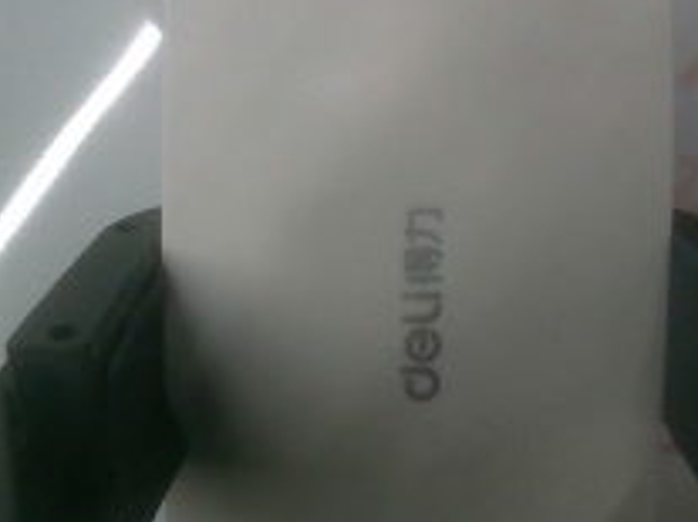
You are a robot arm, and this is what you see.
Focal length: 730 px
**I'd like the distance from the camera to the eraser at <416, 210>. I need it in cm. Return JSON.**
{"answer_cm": 8.3}

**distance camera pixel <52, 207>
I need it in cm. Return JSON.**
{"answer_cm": 11.5}

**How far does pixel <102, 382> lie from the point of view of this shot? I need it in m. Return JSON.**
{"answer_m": 0.069}

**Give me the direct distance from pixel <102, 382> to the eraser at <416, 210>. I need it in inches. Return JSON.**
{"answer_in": 1.5}

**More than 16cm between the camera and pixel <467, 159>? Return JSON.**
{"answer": false}

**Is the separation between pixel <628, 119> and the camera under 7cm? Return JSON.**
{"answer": false}

